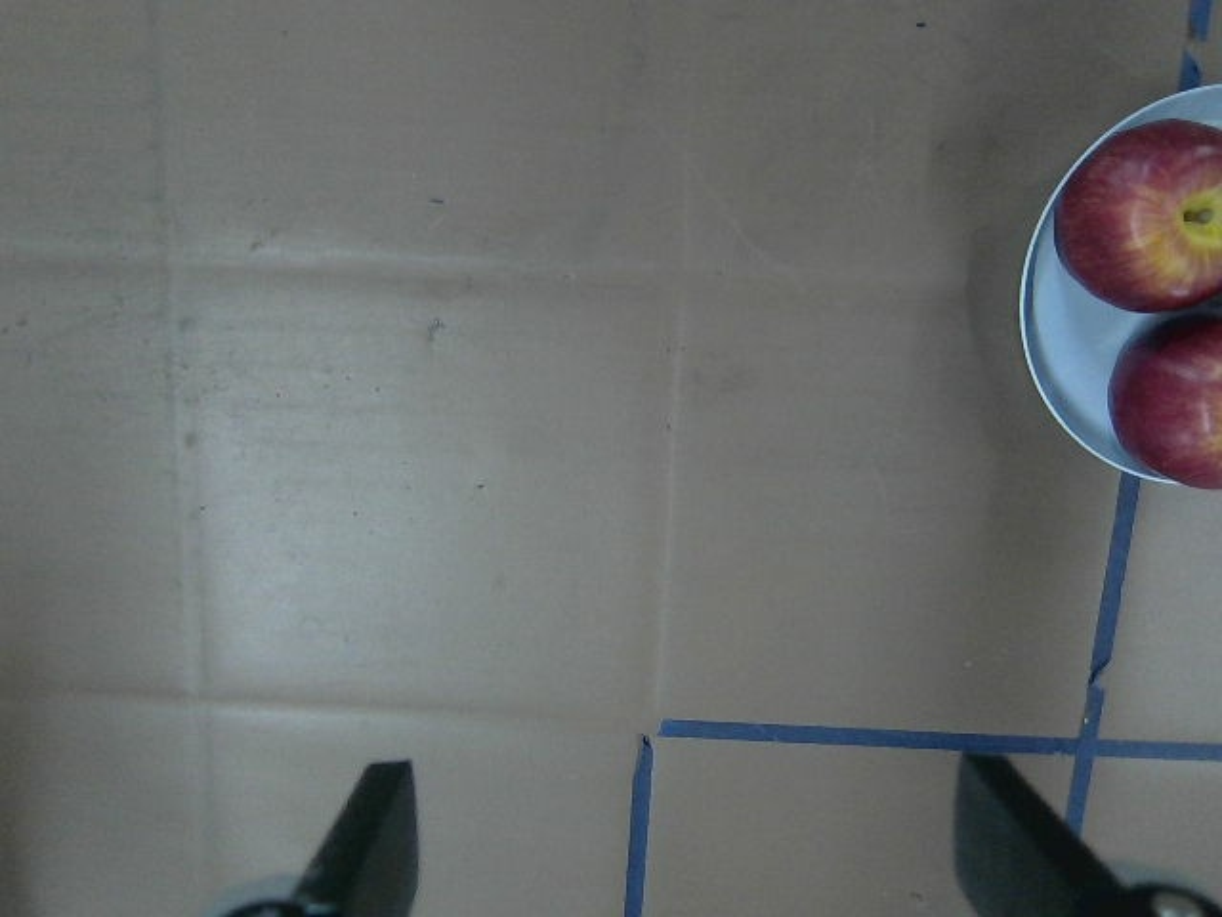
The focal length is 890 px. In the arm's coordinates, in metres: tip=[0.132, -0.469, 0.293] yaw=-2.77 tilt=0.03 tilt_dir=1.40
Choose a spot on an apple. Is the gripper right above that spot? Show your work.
Apple: at (1138, 209)
Spot straight below the gripper: (651, 501)
Error right in the image ≈ 0.197 m
Error up in the image ≈ 0.127 m
Image right, in the arm's axes = (cos(yaw), sin(yaw)) = (cos(-2.77), sin(-2.77)) = (-0.932, -0.363)
Image up, in the arm's axes = (-sin(yaw), cos(yaw)) = (0.363, -0.932)
Move = error right * image right + error up * image up = 0.197 * (-0.932, -0.363) + 0.127 * (0.363, -0.932) = (-0.138, -0.190) m
New position = tip + move = (0.132, -0.469) + (-0.138, -0.190) = (-0.006, -0.659) m
Length of the move = sqrt((-0.138)^2 + (-0.190)^2) = 0.235 m
Lined up (within 0.02 m)? 0.235 >= 0.02, so no
